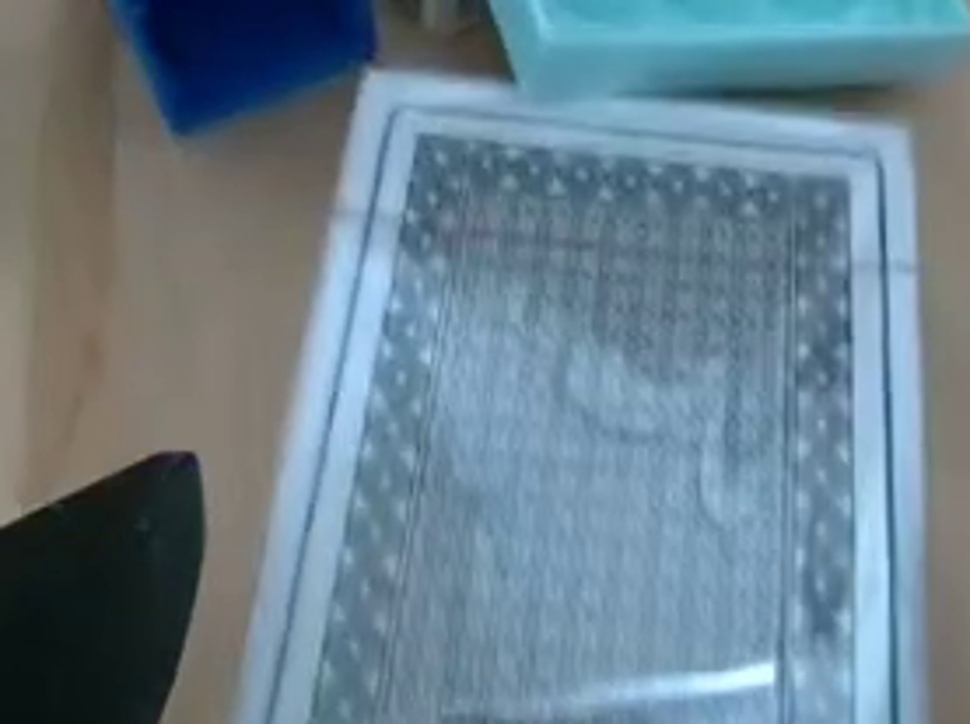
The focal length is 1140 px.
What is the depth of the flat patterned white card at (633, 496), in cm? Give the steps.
Actual span ≈ 6.6 cm
Endpoints: (274, 496), (922, 496)
Span in the image = 922 - 274 = 648 px
Depth = focal length * actual span / span in the image = 1140 * 6.6 / 648 = 11.6 cm
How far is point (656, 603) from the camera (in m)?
0.112
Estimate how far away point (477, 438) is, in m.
0.119
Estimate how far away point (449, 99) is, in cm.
13.6
